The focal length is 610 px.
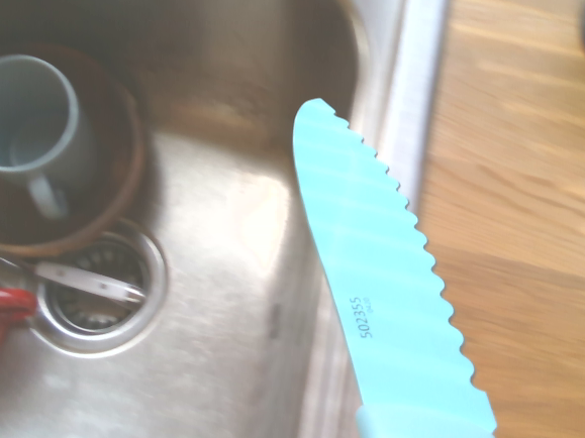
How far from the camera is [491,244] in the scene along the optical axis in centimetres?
45.6

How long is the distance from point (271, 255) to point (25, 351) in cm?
20.4

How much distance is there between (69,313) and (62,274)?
0.107 ft

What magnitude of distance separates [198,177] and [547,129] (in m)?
0.284

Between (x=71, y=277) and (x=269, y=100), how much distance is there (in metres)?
0.217

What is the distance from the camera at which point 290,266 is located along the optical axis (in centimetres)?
49.9

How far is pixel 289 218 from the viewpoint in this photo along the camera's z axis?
20.34 inches

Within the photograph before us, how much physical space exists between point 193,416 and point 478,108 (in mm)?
325

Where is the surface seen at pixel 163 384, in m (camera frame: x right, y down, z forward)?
(-0.100, 0.128, 0.475)

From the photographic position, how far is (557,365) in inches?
17.11

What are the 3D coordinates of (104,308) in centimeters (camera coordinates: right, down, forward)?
(-15.4, 7.3, 50.3)

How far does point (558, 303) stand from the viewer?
1.464 feet

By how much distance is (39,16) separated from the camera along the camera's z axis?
18.31 inches

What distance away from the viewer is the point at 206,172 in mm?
526

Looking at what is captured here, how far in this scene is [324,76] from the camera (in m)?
0.431

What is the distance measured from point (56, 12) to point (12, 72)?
56 mm

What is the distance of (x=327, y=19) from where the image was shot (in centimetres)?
39.3

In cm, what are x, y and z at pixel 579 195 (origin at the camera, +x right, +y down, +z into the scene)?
(21.6, -1.8, 46.8)
